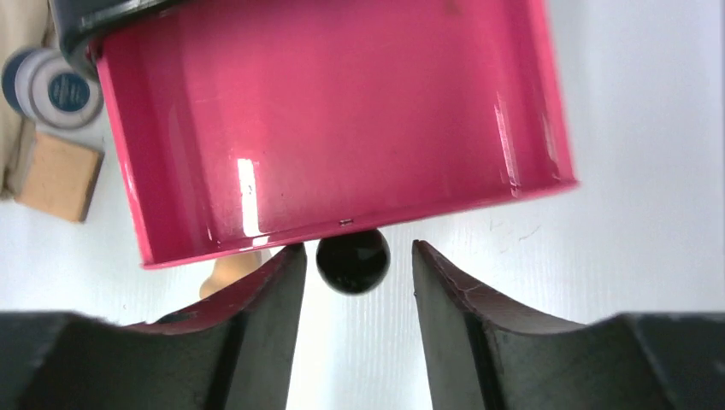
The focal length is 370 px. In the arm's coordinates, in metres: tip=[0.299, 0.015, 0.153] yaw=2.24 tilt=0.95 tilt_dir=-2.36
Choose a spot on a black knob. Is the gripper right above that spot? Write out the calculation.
Black knob: at (353, 263)
Spot straight below the gripper: (356, 247)
Offset right in the image ≈ 0.001 m
Offset up in the image ≈ -0.005 m
Image right, in the arm's axes = (cos(yaw), sin(yaw)) = (cos(2.24), sin(2.24)) = (-0.620, 0.784)
Image up, in the arm's axes = (-sin(yaw), cos(yaw)) = (-0.784, -0.620)
Move = offset right × image right + offset up × image up = 0.001 × (-0.620, 0.784) + (-0.005) × (-0.784, -0.620) = (0.003, 0.004) m
Goal = tip + move = (0.299, 0.015) + (0.003, 0.004) = (0.302, 0.019) m
Distance to move = √(0.003² + 0.004²) = 0.005 m
Lined up (within 0.02 m)? 0.005 < 0.02, so yes
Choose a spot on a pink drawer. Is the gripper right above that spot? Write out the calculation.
Pink drawer: at (342, 120)
Spot straight below the gripper: (356, 247)
Offset right in the image ≈ -0.009 m
Offset up in the image ≈ 0.055 m
Image right, in the arm's axes = (cos(yaw), sin(yaw)) = (cos(2.24), sin(2.24)) = (-0.620, 0.784)
Image up, in the arm's axes = (-sin(yaw), cos(yaw)) = (-0.784, -0.620)
Move = offset right × image right + offset up × image up = -0.009 × (-0.620, 0.784) + 0.055 × (-0.784, -0.620) = (-0.038, -0.041) m
Goal = tip + move = (0.299, 0.015) + (-0.038, -0.041) = (0.261, -0.026) m
Distance to move = √((-0.038)² + (-0.041)²) = 0.056 m
Lined up (within 0.02 m)? 0.056 ≥ 0.02, so no
